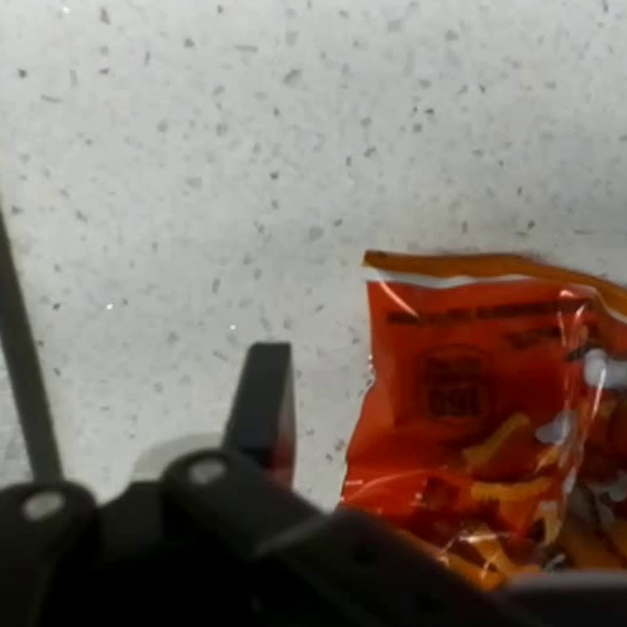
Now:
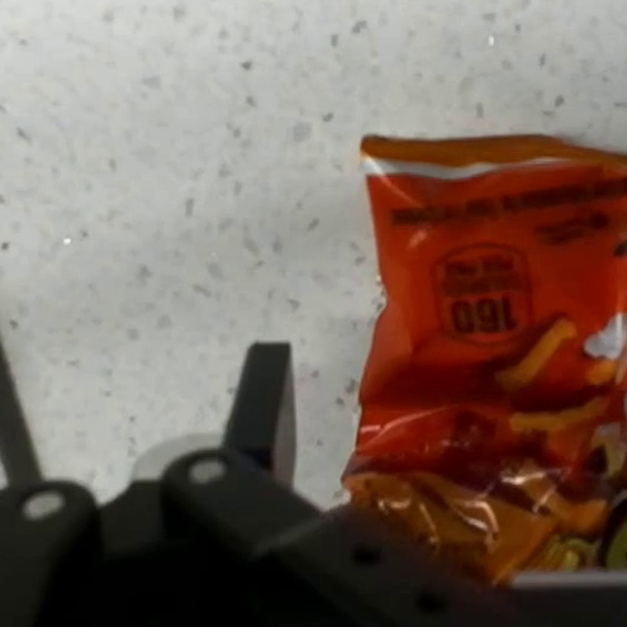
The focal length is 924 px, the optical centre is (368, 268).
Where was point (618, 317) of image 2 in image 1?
[565, 412]
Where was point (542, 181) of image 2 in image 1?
[510, 296]
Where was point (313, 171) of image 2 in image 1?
[322, 265]
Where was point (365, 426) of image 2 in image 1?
[350, 480]
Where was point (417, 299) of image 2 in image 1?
[401, 383]
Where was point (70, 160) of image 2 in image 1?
[118, 240]
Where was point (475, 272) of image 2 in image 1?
[450, 367]
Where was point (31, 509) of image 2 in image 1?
on the gripper
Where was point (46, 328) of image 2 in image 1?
[84, 377]
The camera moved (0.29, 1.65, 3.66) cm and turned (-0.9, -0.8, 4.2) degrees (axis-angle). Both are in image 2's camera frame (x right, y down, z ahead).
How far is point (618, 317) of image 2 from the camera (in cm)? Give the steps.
Match in image 1: (565, 412)
Lens distortion: small
Corrected for the turn = (565, 412) rotated by (0.9, 0.8, -4.2) degrees = (588, 382)
Parallax in y = 382 − 317 = 65 px
Pixels from centre = 382 − 268 = 114 px
Depth = (focal length × move down − pixels from centre × move ahead) ÷ parallax = (924 × 1.65 − 114 × 3.66) ÷ 65 = (1524.6 − 417.24) ÷ 65 = 1107.36 ÷ 65 = 17.0 cm
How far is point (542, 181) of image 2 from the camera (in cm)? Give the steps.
Match in image 1: (510, 296)
Lens distortion: small
Corrected for the turn = (510, 296) rotated by (0.9, 0.8, -4.2) degrees = (524, 271)
Parallax in y = 271 − 181 = 90 px
Pixels from centre = 271 − 268 = 3 px
Depth = (focal length × move down − pixels from centre × move ahead) ÷ parallax = (924 × 1.65 − 3 × 3.66) ÷ 90 = (1524.6 − 10.98) ÷ 90 = 1513.62 ÷ 90 = 16.8 cm
